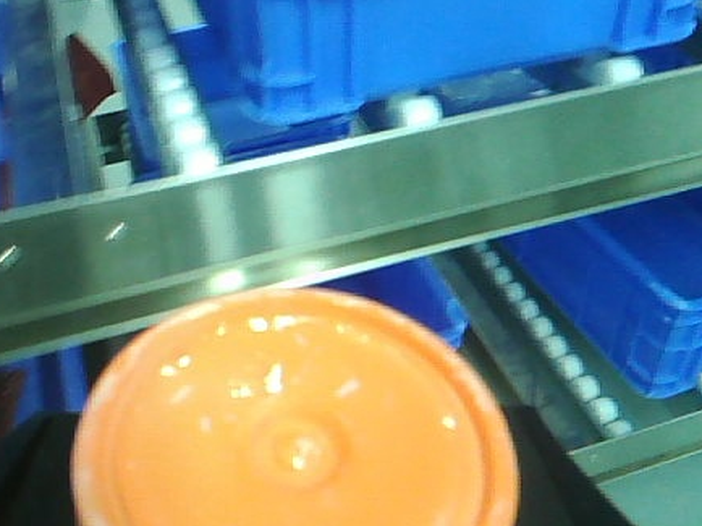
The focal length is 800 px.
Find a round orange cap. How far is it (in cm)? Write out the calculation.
Pixel: (293, 447)
Opposite edges: (71, 473), (518, 473)
Size in the image = 518 - 71 = 447 px
Physical size: about 4.8 cm
Distance = focal length * physical size / size in the image = 800 * 4.8 / 447 = 8.6 cm
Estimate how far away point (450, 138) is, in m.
0.47
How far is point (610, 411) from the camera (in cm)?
103.2
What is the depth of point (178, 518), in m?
0.08
